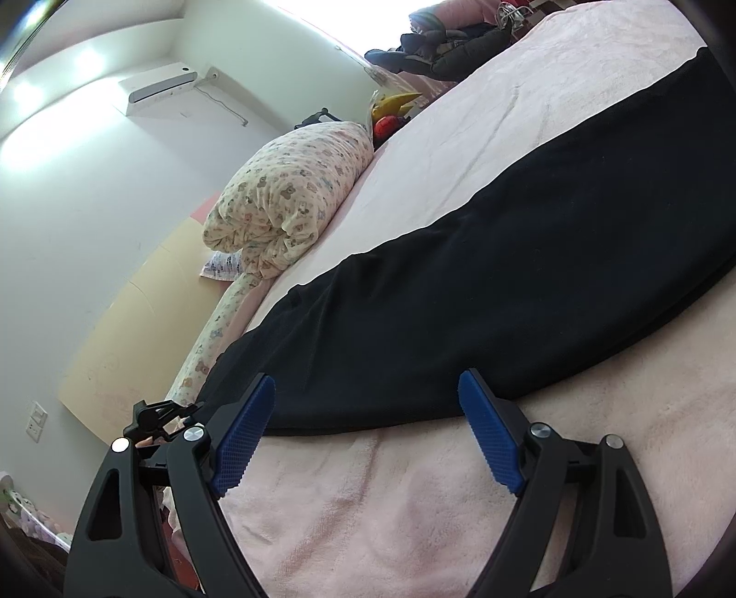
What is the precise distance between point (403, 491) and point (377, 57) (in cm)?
174.3

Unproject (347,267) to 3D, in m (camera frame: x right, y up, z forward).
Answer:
(-0.021, 0.034, 0.299)

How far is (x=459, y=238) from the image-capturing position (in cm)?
19.9

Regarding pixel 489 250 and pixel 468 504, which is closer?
pixel 468 504

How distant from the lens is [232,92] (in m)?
2.014

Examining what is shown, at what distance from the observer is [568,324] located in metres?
0.096

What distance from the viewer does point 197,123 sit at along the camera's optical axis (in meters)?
1.675

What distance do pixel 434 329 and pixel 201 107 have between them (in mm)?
2781

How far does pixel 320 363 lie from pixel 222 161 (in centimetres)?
212.6

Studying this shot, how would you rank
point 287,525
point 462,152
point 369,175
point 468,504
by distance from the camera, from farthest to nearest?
point 369,175, point 462,152, point 287,525, point 468,504

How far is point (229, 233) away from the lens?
0.880 m

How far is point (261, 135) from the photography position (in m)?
2.117

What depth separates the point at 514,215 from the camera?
0.538 ft

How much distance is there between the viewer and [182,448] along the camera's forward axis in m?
0.062

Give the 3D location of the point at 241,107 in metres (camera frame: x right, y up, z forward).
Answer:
(-1.209, 1.837, 2.066)

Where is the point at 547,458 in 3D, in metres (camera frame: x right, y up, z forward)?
(0.048, -0.042, 0.056)

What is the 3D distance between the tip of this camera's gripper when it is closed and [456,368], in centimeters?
4.3

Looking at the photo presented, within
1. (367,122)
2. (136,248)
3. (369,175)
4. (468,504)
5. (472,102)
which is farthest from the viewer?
(367,122)

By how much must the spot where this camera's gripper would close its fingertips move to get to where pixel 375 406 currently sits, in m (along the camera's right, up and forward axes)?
(0.004, -0.026, 0.030)

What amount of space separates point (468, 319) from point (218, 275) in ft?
4.404

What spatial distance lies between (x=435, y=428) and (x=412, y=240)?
0.537 ft

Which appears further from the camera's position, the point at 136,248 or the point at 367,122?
the point at 367,122

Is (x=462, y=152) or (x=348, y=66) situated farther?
(x=348, y=66)

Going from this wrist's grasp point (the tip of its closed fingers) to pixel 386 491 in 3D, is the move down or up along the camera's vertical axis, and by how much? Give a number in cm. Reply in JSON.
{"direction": "down", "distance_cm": 5.9}

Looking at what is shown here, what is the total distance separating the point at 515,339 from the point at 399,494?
3.59 inches

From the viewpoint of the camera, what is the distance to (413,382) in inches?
5.93

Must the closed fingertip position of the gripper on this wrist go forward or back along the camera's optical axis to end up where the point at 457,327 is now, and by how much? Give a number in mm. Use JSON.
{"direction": "forward", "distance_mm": 24}
